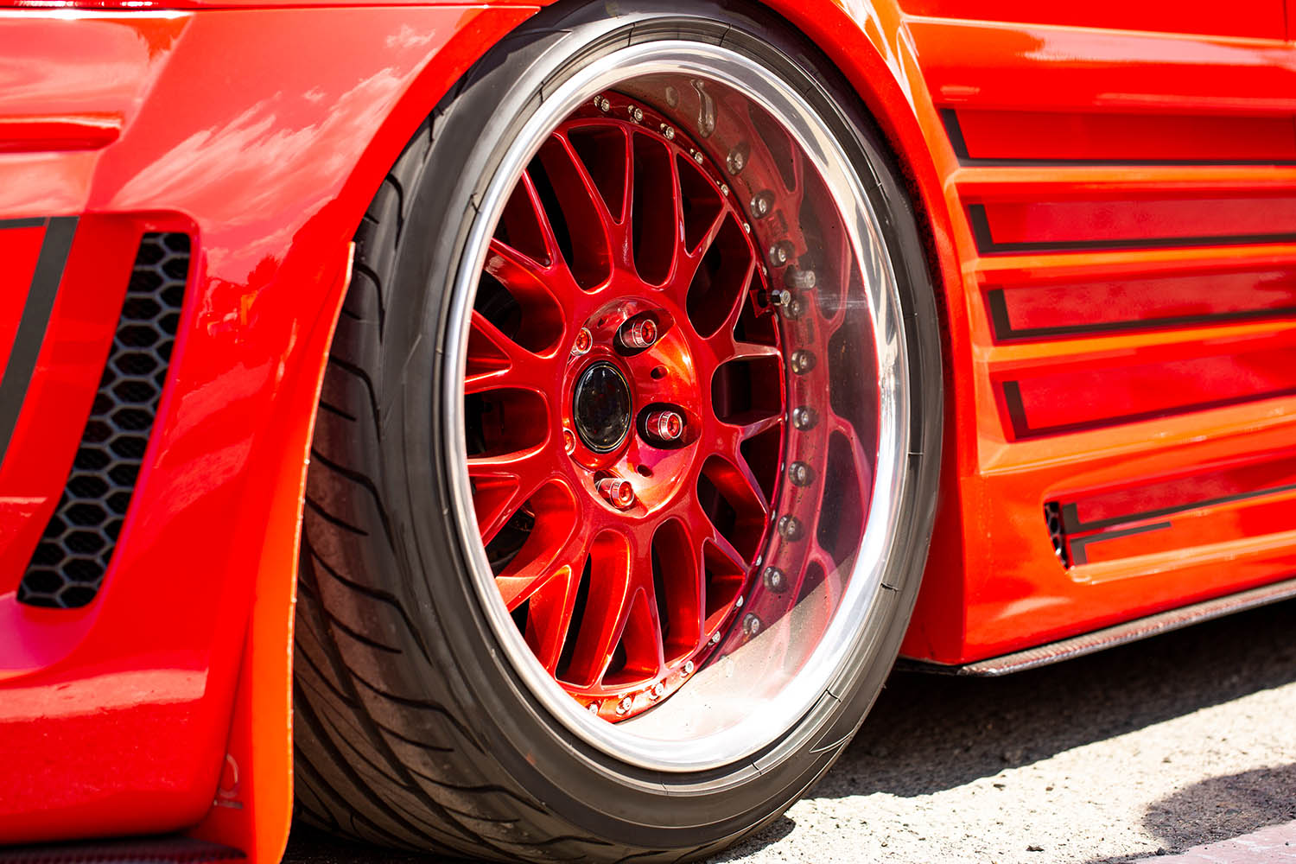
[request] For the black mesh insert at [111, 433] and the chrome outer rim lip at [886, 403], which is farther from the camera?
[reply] The chrome outer rim lip.
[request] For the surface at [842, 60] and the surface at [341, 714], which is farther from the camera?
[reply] The surface at [842, 60].
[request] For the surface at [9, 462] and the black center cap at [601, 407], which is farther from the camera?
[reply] The black center cap at [601, 407].
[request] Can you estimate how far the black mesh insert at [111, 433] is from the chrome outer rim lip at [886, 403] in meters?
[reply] 0.61 m.
